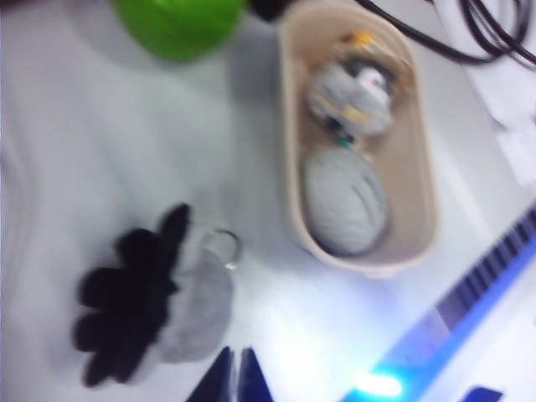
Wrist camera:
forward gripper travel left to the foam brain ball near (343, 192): 140 millimetres
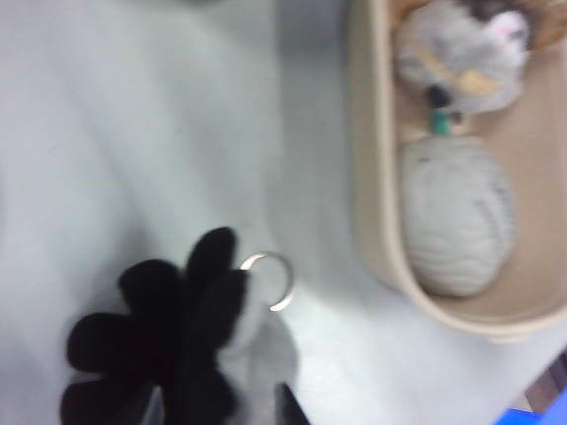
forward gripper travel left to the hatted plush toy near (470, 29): 132 millimetres
